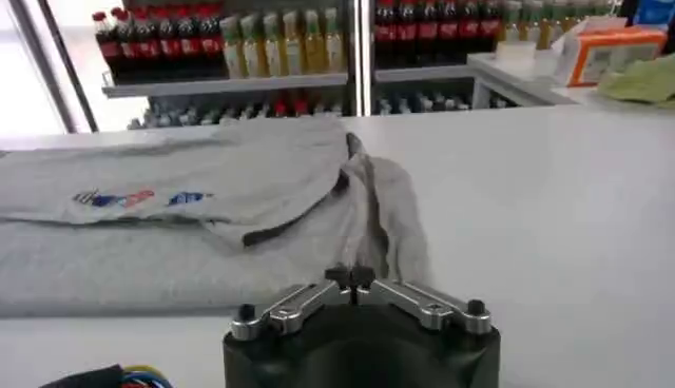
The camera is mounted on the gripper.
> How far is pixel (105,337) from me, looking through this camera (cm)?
21.2 centimeters
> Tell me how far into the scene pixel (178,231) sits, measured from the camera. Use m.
0.307 meters
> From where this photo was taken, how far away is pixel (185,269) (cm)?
26.0 centimeters
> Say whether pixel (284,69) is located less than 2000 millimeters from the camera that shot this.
Yep
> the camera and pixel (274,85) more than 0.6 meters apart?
Yep
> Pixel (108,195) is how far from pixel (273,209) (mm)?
194 millimeters
